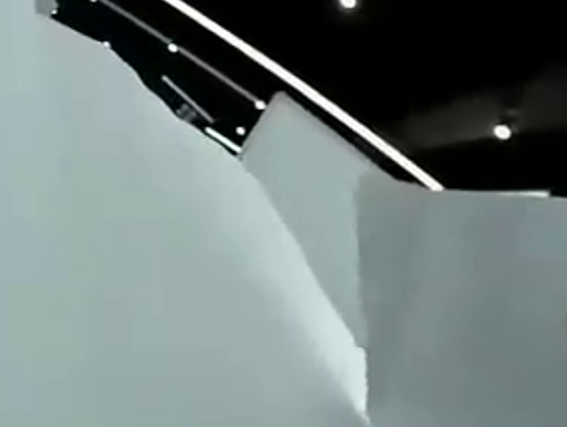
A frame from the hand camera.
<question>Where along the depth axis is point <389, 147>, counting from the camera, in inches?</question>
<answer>It's roughly 182.8 in from the lens.</answer>
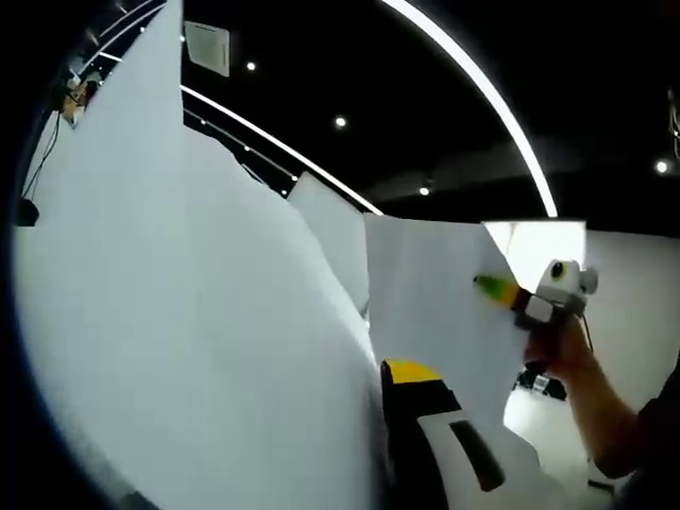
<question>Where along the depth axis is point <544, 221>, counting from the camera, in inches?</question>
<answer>It's roughly 86.7 in from the lens.</answer>
